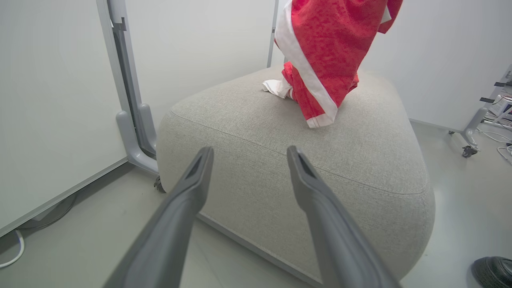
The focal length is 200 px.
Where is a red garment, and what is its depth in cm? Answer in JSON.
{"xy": [328, 28], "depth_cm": 25.0}
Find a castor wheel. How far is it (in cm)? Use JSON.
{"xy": [470, 151], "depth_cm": 105.7}
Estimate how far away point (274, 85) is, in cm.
47.3
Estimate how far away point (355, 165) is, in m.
0.296
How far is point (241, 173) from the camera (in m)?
0.347
